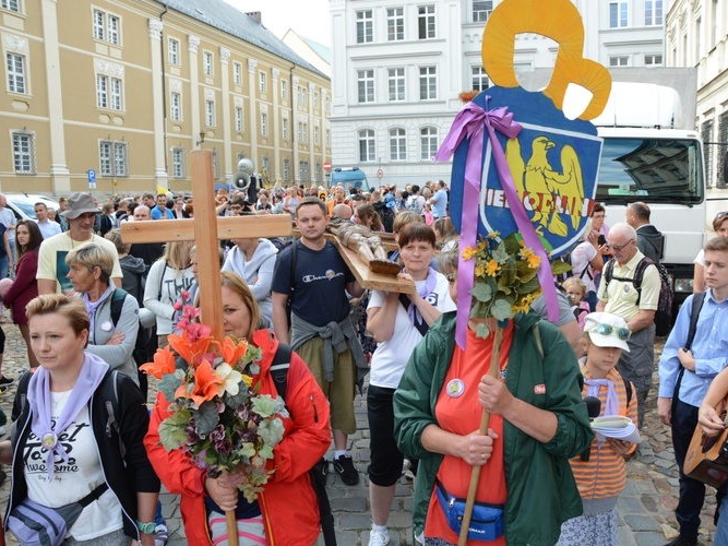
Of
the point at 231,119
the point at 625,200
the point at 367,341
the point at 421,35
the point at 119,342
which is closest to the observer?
the point at 119,342

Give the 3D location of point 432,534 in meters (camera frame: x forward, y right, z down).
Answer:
(2.56, 0.27, 1.03)

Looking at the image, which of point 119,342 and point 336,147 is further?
point 336,147

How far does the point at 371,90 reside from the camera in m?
42.9

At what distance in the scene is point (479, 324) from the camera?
2277 mm

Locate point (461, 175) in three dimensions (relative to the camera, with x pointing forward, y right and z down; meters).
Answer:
(2.42, 0.36, -0.36)

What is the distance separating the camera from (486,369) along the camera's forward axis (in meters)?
2.44

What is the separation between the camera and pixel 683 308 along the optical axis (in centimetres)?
408

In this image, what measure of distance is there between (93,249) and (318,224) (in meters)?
1.54

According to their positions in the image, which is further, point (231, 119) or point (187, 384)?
point (231, 119)

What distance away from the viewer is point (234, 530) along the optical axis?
2501 mm

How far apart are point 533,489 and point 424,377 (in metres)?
0.58

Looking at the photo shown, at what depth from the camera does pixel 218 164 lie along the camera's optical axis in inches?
1895

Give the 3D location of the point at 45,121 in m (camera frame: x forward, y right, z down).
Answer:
(32.53, -15.71, -7.46)

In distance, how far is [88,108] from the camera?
3551 centimetres

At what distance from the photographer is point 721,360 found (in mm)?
3761

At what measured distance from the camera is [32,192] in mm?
31845

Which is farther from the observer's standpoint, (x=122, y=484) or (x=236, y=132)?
(x=236, y=132)

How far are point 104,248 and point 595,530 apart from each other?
3.33 metres

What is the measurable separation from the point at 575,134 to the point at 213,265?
1.47 metres

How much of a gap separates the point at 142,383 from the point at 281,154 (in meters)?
54.2

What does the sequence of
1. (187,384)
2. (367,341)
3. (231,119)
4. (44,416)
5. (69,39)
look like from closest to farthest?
(187,384), (44,416), (367,341), (69,39), (231,119)

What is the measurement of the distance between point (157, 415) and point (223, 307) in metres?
0.51
